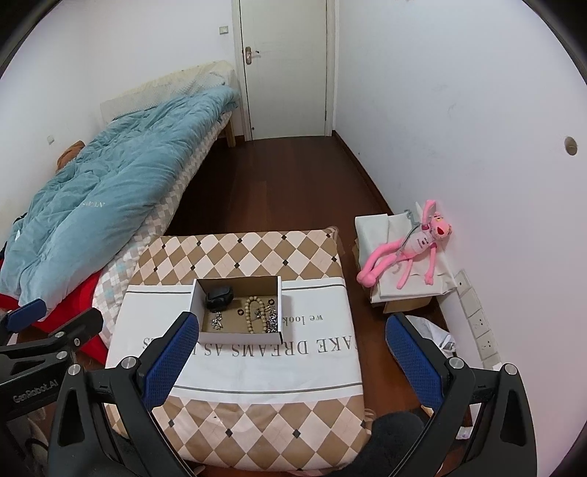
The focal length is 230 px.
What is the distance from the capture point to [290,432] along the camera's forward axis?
0.982ft

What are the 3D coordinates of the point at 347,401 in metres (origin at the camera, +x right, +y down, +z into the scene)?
(0.102, 0.275, 0.333)

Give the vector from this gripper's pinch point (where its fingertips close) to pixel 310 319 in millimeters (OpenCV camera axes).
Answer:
(39, 107, 323)

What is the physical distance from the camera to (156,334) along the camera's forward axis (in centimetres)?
42.0

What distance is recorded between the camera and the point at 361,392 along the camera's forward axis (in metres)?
0.344

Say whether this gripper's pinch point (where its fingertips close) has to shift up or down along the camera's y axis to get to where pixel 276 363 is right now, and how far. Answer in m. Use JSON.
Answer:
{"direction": "down", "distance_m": 0.178}

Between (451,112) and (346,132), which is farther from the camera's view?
(346,132)

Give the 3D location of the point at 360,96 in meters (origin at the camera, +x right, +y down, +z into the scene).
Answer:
(0.505, -1.131, 1.335)

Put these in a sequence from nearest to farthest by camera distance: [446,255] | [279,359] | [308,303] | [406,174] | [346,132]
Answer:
[279,359] → [308,303] → [446,255] → [406,174] → [346,132]

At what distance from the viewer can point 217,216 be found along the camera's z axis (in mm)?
1371

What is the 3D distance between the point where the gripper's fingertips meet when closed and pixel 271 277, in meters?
0.317

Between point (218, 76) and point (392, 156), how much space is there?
1634mm

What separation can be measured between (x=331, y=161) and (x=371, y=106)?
0.659 m

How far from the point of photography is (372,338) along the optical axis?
0.846m

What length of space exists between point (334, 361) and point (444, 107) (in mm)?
921

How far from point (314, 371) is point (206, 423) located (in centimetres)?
23.3

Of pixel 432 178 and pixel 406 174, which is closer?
pixel 432 178

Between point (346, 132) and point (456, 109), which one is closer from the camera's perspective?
point (456, 109)

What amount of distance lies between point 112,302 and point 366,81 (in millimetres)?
1769

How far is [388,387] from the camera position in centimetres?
70.1

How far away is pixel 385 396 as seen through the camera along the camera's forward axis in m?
0.679

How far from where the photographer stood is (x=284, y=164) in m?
1.797

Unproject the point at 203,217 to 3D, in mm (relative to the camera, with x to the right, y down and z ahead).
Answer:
(-568, -210, 1372)

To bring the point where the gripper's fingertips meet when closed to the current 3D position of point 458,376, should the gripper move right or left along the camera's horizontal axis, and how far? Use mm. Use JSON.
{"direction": "right", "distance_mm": 58}

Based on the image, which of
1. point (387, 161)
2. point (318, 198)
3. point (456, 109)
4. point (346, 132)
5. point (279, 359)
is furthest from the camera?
point (346, 132)

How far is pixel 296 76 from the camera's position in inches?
66.63

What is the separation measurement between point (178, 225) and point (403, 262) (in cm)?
130.3
